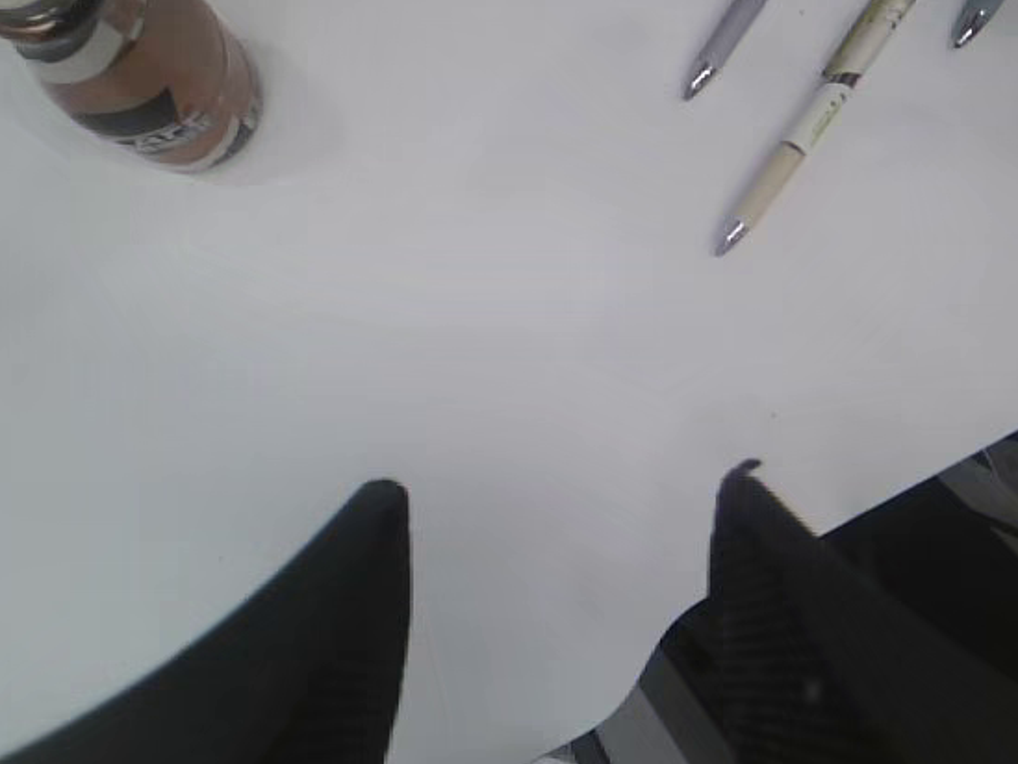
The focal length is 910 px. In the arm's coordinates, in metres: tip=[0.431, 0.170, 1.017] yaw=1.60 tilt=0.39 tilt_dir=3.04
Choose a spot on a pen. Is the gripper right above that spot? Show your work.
Pen: pixel (892, 4)
Where the gripper would land: (519, 394)
Error right in the image ≈ 0.154 m
Error up in the image ≈ 0.165 m
Image right, in the arm's axes = (cos(yaw), sin(yaw)) = (cos(1.60), sin(1.60)) = (-0.029, 1.000)
Image up, in the arm's axes = (-sin(yaw), cos(yaw)) = (-1.000, -0.029)
Move = error right * image right + error up * image up = 0.154 * (-0.029, 1.000) + 0.165 * (-1.000, -0.029) = (-0.169, 0.149) m
Target = tip + move = (0.431, 0.170) + (-0.169, 0.149) = (0.262, 0.319) m
Length of the move = sqrt((-0.169)^2 + 0.149^2) = 0.225 m
Lined up (within 0.02 m)? 0.225 >= 0.02, so no
